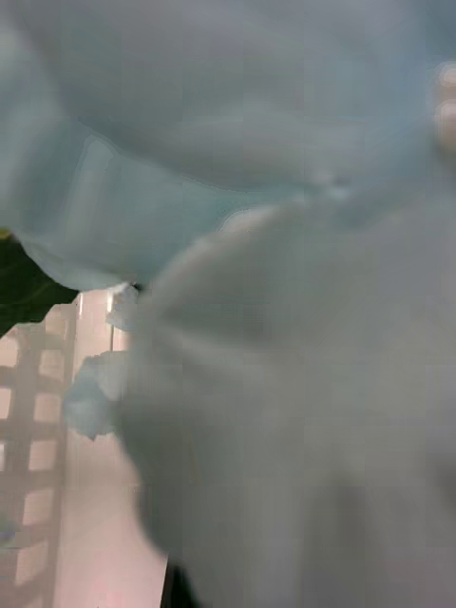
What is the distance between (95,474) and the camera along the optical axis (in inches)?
8.72

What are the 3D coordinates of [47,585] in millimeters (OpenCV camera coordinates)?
(-96, 152, 199)

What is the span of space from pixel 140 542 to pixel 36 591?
5.5 centimetres

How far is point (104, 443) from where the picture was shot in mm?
227

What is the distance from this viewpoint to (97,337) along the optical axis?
25.3cm

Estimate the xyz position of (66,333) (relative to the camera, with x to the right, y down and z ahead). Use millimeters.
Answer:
(-107, 20, 249)

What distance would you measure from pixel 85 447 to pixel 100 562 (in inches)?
2.45

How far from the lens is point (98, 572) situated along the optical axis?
20.2 cm

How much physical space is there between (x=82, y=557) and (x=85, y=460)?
5.1 cm

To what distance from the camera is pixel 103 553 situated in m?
0.206

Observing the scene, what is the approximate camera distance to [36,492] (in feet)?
0.663

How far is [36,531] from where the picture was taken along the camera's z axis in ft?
0.649

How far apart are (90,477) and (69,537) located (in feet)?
0.107

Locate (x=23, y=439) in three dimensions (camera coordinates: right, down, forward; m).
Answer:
(-0.109, 0.073, 0.198)

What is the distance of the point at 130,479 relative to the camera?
0.716 feet

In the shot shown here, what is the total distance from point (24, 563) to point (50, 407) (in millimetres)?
79

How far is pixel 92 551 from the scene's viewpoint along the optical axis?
207 mm
